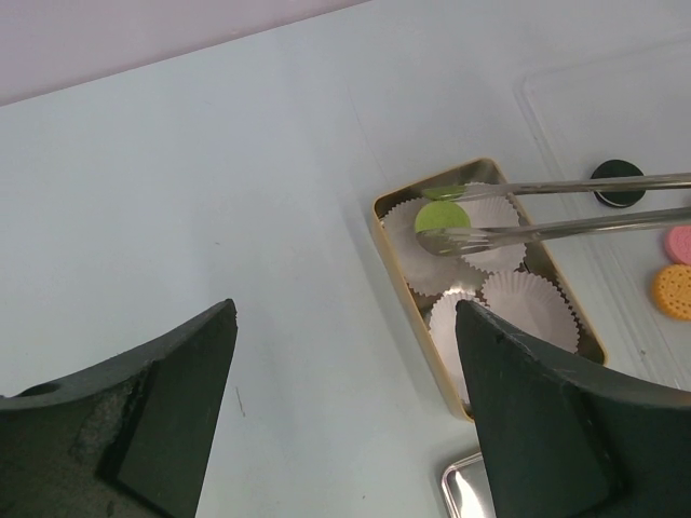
Looking through the camera, the gold-rimmed rectangular metal tin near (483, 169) is about 0.37m away.
The left/right gap between the gripper fingers and the green cookie measures 0.08m right.
The approach-axis offset between the TCP and the green cookie is 0.18m.
For the fingers to line up with the gold-rimmed rectangular metal tin, the hand should shift 0.12m right.
